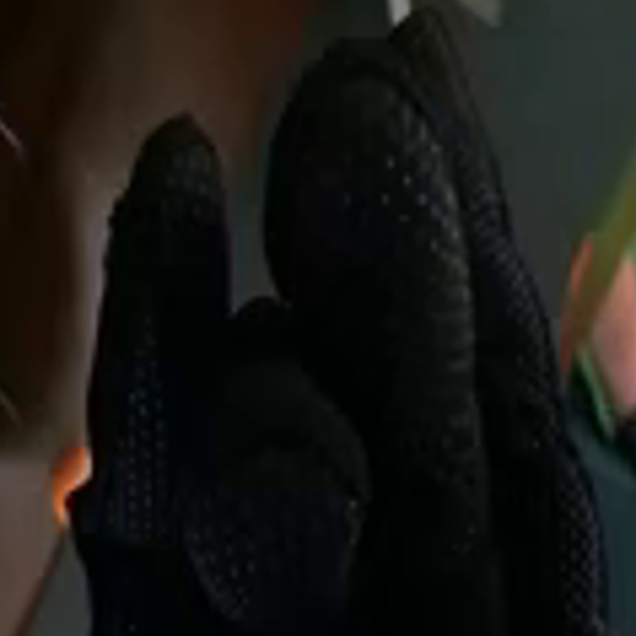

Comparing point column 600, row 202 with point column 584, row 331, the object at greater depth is point column 584, row 331.
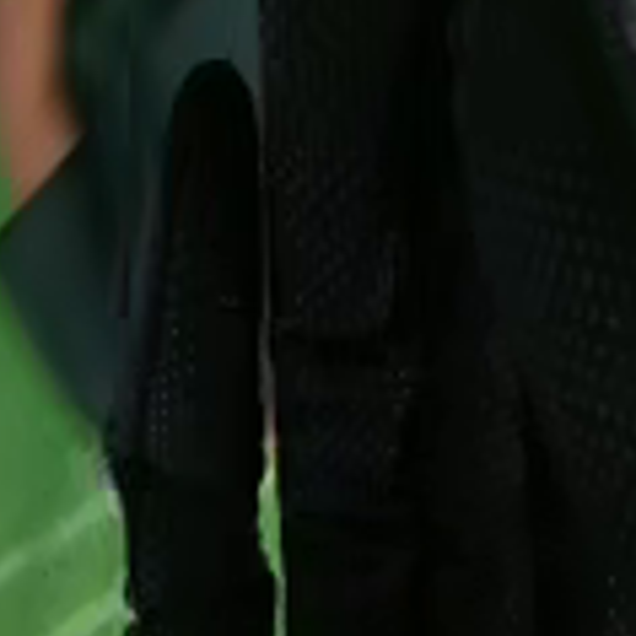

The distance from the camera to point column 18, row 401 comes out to 125.0 centimeters.
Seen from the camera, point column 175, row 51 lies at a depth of 74.5 centimeters.
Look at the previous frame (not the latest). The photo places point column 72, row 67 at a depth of 10.6 centimeters.
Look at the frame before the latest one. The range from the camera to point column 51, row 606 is 14.9 centimeters.
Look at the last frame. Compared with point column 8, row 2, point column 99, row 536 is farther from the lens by 54.7 centimeters.
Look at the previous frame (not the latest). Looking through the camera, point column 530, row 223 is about 30.4 centimeters away.
